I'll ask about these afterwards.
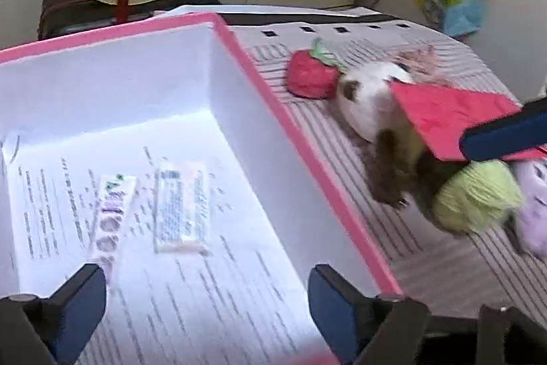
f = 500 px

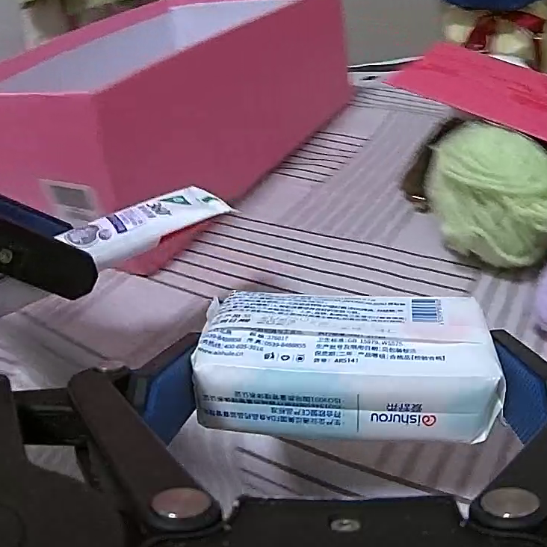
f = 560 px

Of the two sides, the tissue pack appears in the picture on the right.
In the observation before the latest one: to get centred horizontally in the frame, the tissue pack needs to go right.
